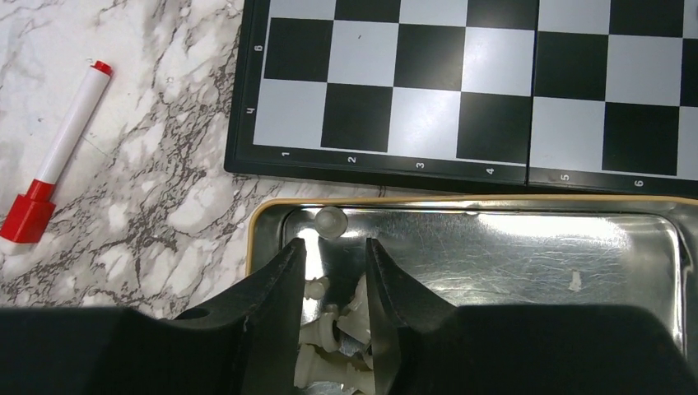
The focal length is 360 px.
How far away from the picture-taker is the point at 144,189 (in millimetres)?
191

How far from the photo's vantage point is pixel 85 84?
189 mm

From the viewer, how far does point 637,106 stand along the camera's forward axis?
0.158 metres

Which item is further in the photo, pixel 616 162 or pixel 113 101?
pixel 113 101

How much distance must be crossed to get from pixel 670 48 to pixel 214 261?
238 mm

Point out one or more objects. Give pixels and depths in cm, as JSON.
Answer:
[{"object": "gold-rimmed tin", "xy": [527, 248], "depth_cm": 17.0}]

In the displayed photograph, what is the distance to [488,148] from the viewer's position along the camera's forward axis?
0.162 m

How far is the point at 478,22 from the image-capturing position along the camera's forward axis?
0.167 m

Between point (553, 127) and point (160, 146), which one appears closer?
point (553, 127)

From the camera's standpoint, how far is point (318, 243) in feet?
0.581

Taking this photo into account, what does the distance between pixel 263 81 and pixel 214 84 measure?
0.123 ft

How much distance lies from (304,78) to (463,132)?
7.9cm

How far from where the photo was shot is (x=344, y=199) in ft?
0.523

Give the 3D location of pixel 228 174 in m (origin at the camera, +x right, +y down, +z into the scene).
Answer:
(-0.065, -0.014, 0.188)

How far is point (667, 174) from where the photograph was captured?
0.155 m

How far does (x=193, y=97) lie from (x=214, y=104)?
0.013 m

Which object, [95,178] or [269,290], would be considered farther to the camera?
[95,178]

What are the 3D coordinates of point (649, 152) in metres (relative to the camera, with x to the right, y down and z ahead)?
(0.132, -0.022, 0.157)
